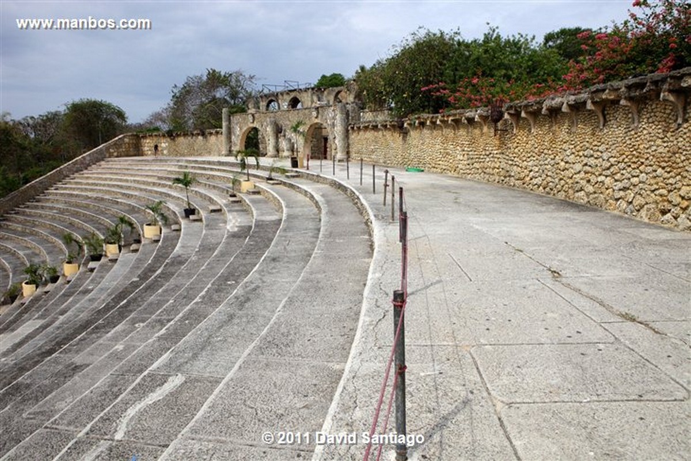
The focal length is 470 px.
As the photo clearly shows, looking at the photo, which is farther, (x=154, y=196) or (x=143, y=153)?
(x=143, y=153)

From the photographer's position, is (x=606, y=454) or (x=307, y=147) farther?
(x=307, y=147)

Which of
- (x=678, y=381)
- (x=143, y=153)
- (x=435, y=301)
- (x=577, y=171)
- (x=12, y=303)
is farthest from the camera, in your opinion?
(x=143, y=153)

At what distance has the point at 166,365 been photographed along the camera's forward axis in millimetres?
4066

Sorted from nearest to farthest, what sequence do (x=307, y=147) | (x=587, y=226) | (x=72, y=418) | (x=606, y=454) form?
(x=606, y=454)
(x=72, y=418)
(x=587, y=226)
(x=307, y=147)

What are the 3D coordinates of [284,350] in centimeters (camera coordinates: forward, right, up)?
(395, -52, -101)

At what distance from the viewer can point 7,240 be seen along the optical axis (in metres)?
19.7

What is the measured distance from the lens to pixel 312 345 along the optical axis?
4098mm

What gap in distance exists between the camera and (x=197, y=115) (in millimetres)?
38906

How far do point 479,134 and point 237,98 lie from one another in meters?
30.2

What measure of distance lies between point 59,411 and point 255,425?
2.36 metres

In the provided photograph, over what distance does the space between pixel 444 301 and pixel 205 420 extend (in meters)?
2.44

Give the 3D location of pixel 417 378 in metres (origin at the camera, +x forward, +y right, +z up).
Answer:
(3.09, 0.48, -0.98)

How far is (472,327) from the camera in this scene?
12.6 feet

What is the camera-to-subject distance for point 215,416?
2936mm

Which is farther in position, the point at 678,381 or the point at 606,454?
the point at 678,381

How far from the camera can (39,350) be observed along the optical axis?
697 cm

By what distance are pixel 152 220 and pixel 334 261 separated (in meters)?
10.1

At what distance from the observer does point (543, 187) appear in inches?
449

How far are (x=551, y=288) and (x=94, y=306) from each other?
8.31 meters

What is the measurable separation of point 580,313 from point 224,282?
16.7 ft

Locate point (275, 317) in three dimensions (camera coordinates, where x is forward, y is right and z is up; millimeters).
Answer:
(4695, -703, -874)

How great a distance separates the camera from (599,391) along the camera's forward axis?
285 cm
